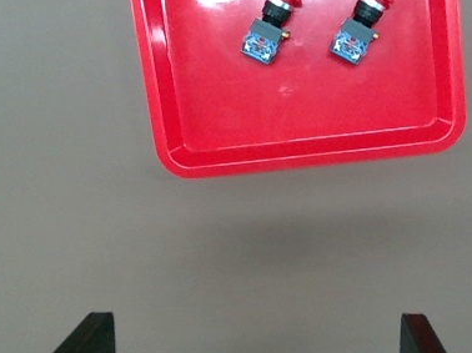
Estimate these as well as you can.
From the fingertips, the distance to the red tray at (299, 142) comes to 38.1 cm.
